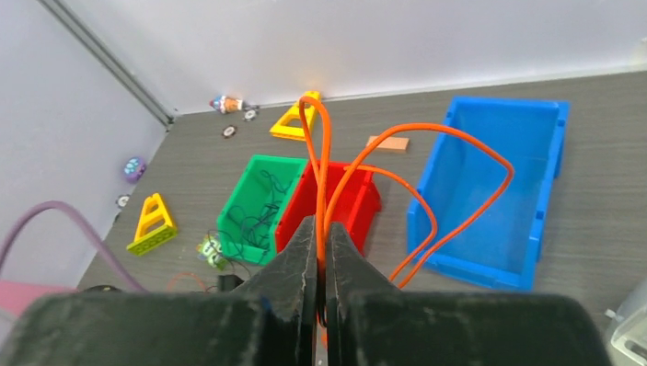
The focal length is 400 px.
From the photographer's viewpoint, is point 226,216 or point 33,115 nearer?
point 226,216

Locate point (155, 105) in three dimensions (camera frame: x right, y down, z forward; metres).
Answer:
(-0.446, -0.207, 1.059)

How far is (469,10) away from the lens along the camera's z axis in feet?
2.07

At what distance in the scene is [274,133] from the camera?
84.6cm

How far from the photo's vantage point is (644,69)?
0.61m

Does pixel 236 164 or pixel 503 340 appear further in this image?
pixel 236 164

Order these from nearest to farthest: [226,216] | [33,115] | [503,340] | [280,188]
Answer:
[503,340]
[226,216]
[280,188]
[33,115]

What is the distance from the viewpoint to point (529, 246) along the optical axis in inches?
16.71

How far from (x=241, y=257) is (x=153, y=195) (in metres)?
0.33

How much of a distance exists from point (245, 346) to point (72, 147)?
102.1 cm

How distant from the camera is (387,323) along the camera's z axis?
0.03 m

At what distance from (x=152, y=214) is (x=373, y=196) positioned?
495mm

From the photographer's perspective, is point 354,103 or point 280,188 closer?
point 280,188

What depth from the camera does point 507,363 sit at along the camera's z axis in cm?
3.1

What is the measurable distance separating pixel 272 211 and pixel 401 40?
0.39 m

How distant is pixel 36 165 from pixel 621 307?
1016mm

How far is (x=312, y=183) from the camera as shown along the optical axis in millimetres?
661

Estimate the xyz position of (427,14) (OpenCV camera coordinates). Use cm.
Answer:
(17.4, -28.2, 65.6)

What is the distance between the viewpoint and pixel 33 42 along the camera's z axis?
2.678ft

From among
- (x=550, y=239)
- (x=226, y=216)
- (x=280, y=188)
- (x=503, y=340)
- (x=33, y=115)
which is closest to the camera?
(x=503, y=340)

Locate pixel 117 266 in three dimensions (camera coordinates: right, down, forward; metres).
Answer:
(-0.410, 0.166, 0.798)

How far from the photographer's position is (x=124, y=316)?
34 mm

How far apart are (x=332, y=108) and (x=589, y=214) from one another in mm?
504
